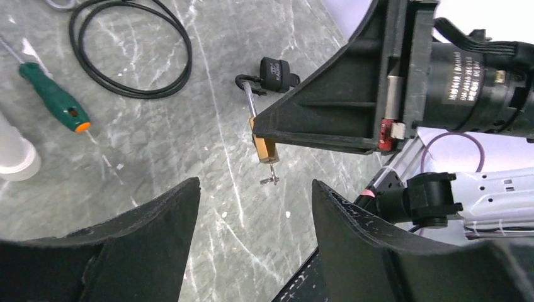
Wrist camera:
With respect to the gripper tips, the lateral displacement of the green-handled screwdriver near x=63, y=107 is 0.20 metres left.
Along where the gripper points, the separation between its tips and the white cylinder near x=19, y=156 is 0.05 metres.
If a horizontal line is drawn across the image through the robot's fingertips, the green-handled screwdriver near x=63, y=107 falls above it.
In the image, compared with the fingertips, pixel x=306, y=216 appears lower.
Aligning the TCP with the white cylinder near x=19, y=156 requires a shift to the left.
